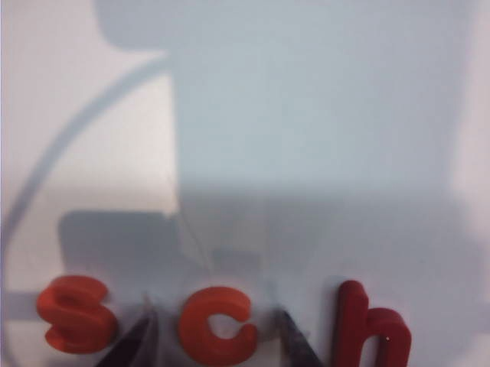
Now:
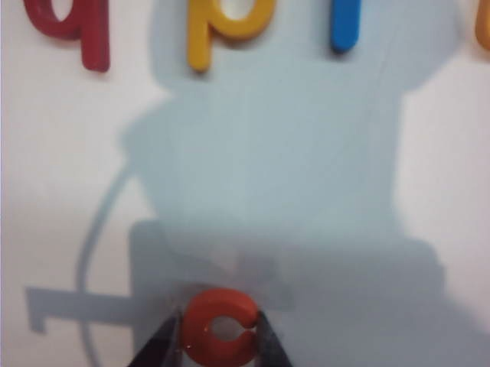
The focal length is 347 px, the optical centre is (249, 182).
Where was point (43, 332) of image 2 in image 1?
out of view
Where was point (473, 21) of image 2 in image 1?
out of view
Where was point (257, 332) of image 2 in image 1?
on the gripper
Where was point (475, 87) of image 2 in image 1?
out of view
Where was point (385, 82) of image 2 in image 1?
out of view
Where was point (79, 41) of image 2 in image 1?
out of view
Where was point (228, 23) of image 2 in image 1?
out of view
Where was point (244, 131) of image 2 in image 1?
out of view
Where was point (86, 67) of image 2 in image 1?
out of view
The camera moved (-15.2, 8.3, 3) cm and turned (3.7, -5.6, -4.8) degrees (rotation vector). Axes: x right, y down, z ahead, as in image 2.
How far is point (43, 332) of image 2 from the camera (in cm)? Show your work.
Same point in image 1: out of view, so can't triangulate
Depth by eye ~ 12.6 cm
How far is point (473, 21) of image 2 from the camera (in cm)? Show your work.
Same point in image 1: out of view, so can't triangulate
Depth by eye ~ 8.5 cm
